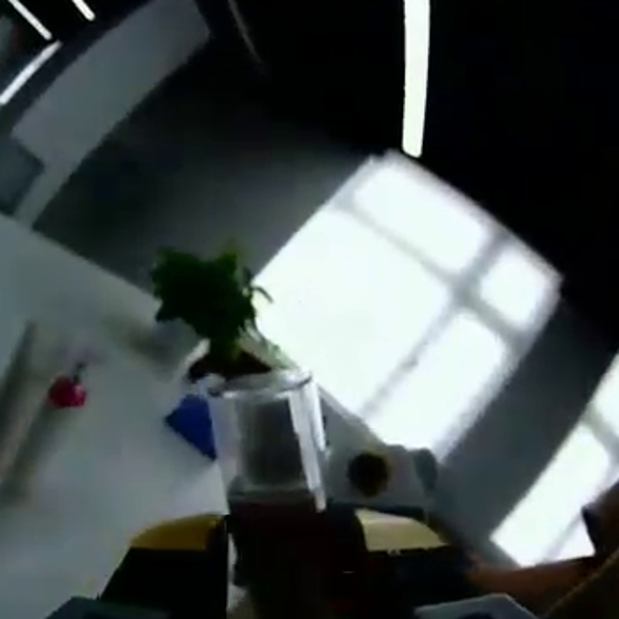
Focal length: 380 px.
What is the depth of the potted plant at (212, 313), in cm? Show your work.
True size ≈ 28.7 cm
Edge pixels: (157, 315), (256, 312)
Size in pixels = √((256 - 157)² + (315 - 312)²) = 99 px
Depth = focal length × true size / size in pixels = 380 × 28.7 / 99 = 110.2 cm
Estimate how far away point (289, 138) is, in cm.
261.2
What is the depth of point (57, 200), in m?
2.857
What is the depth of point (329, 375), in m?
2.407
